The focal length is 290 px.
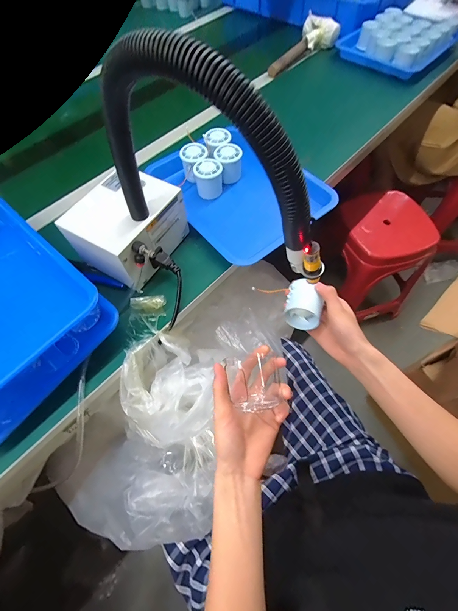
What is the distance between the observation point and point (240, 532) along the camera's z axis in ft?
0.943

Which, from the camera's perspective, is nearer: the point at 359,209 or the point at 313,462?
the point at 313,462

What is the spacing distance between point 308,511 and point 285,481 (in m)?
0.080

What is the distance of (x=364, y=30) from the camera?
33.15 inches

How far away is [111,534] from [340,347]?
0.442 m

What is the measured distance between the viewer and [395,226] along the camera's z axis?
35.78 inches

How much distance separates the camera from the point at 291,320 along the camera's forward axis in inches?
17.13

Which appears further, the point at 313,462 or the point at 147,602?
the point at 147,602

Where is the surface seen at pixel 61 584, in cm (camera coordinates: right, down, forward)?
(-50.7, 84.7, 87.5)

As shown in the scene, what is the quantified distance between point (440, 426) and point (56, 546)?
114.7 cm

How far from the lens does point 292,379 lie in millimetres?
626

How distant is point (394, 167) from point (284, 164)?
1.142 metres

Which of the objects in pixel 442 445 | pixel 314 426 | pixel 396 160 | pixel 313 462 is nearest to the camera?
pixel 442 445

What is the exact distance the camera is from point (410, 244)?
86.6 centimetres

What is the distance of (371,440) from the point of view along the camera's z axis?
541mm

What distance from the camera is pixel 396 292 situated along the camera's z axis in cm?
121.8

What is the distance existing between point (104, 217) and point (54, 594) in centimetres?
113.4

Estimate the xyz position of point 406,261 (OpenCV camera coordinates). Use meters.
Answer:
(0.546, -0.136, 0.885)

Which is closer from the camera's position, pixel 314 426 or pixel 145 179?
pixel 145 179

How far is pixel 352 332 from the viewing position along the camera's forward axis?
39.0 cm

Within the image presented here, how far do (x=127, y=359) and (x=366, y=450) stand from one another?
439 millimetres

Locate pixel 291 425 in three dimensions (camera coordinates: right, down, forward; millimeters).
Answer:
(129, 248, 594)

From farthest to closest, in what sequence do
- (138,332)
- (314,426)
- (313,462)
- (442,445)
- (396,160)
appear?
(396,160) > (314,426) > (313,462) > (138,332) > (442,445)
